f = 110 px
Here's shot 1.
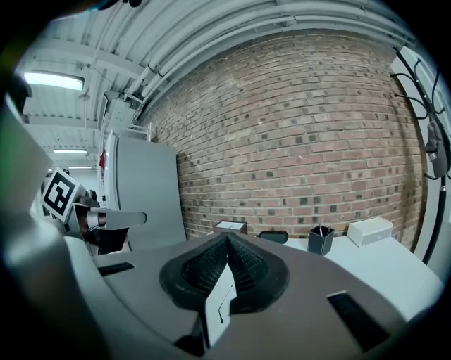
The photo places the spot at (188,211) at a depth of 960 mm.
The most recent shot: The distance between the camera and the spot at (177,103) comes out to 994 mm.
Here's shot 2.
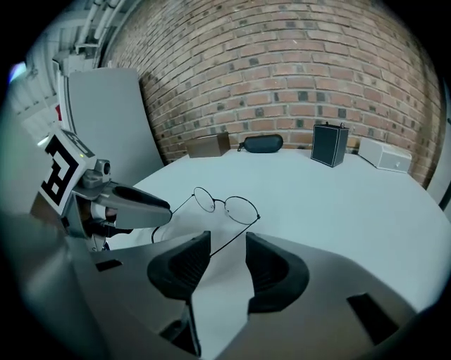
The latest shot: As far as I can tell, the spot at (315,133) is 263 mm from the camera.
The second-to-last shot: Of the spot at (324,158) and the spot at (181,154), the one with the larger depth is the spot at (181,154).
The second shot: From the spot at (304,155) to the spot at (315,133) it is 105 mm.
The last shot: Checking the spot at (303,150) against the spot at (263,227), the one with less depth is the spot at (263,227).
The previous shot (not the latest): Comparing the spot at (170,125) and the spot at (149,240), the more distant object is the spot at (170,125).
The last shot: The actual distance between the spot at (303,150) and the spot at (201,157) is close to 481 mm.
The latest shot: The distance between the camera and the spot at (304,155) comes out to 352 mm.
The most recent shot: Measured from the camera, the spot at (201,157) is 526 mm away.
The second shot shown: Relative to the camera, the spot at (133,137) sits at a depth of 541 mm.
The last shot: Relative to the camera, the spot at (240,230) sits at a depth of 159 mm.
